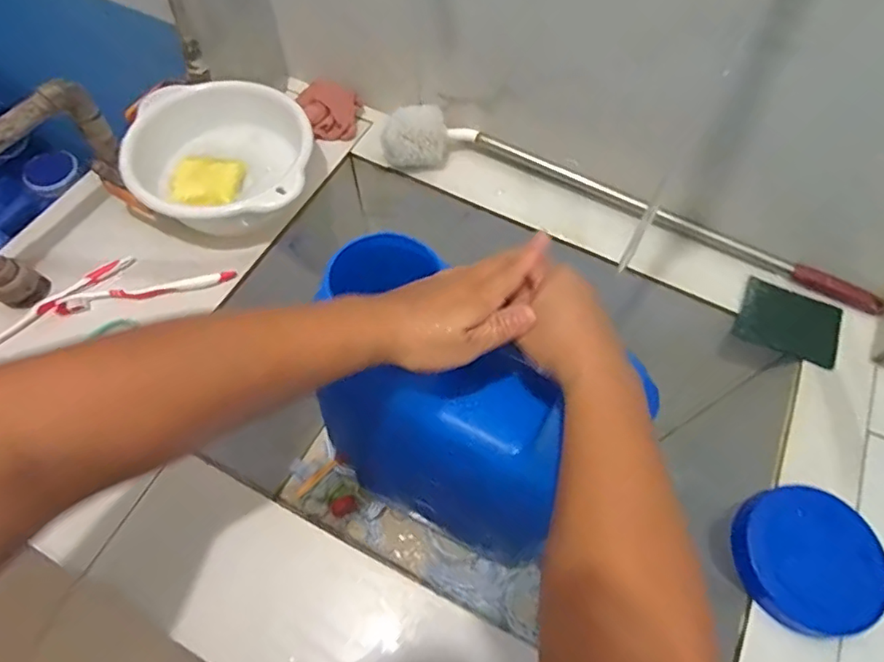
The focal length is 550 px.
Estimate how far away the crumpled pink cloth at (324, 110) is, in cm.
74.1
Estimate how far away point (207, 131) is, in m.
0.610
